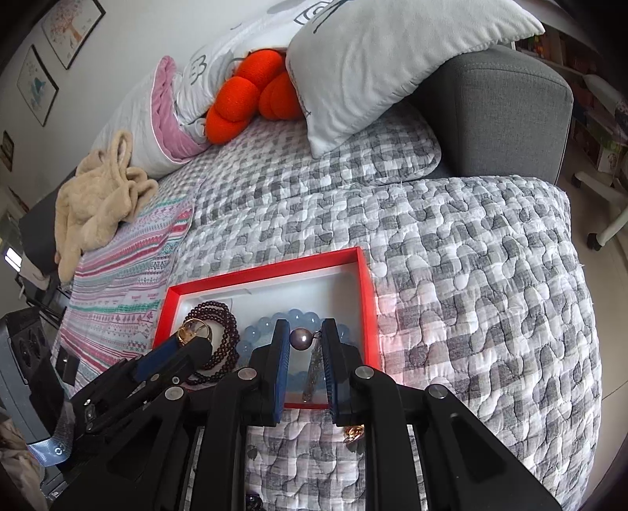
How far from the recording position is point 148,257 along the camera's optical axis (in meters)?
0.489

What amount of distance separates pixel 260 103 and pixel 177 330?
1.872 ft

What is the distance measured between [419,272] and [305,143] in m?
0.334

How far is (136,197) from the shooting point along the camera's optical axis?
2.018 ft

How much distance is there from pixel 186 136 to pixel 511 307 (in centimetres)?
87.5

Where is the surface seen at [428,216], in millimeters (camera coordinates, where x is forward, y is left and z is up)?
(201, -113, 45)

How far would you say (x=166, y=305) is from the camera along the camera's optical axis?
19.5 cm

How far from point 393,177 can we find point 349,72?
14.8 centimetres

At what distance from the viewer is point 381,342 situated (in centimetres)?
16.3

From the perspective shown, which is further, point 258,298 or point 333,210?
point 333,210

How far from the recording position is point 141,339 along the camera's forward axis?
12.73 inches

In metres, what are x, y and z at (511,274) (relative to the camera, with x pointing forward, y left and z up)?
(0.141, -0.164, -0.007)

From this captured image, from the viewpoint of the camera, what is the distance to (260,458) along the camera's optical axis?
0.463ft

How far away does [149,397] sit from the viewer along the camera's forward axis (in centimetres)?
9.8

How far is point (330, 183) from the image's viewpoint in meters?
0.314

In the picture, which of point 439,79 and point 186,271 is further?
point 186,271

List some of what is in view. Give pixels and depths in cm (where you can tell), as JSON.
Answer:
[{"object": "blue bracelet", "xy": [298, 315]}, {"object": "ring", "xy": [194, 329]}, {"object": "small dark pearl earring", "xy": [300, 337], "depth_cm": 12.1}, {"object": "box", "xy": [367, 299], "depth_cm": 12.8}, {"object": "quilt", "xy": [471, 299], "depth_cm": 14.8}]

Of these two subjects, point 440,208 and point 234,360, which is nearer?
point 234,360
